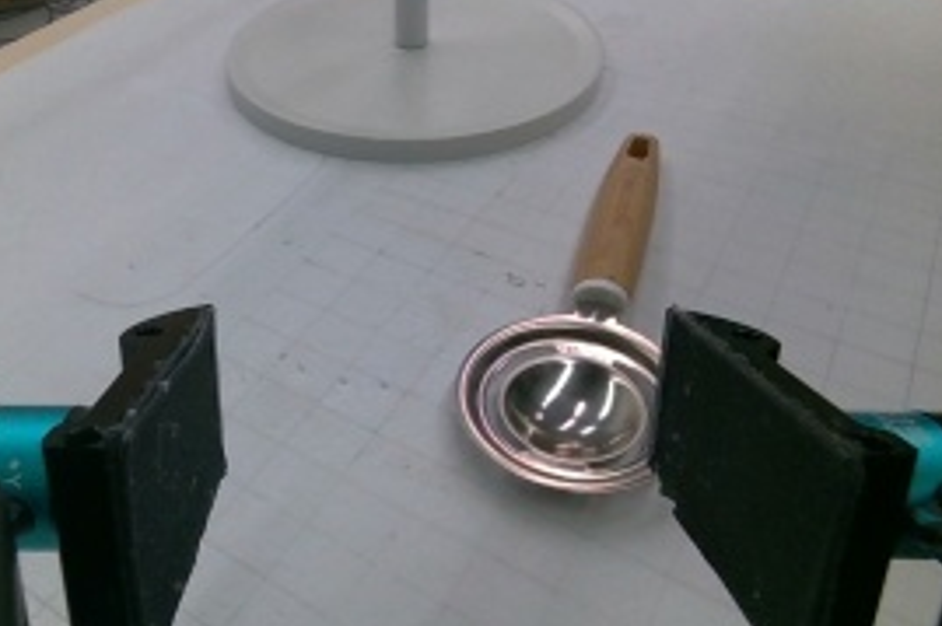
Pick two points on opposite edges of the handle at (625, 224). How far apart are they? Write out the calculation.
Real size ~ 2.2 cm
Edge pixels: (591, 215), (648, 231)
Apparent size = sqrt((648 - 591)**2 + (231 - 215)**2) = 59 px
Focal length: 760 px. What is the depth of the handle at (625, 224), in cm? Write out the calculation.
Depth = focal length * real size / apparent size = 760 * 2.2 / 59 = 28.3 cm
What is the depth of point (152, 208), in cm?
34.4
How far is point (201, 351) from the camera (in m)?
0.096
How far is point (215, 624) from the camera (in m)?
0.205
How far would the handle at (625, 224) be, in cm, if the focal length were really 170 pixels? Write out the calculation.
Depth = focal length * real size / apparent size = 170 * 2.2 / 59 = 6.3 cm
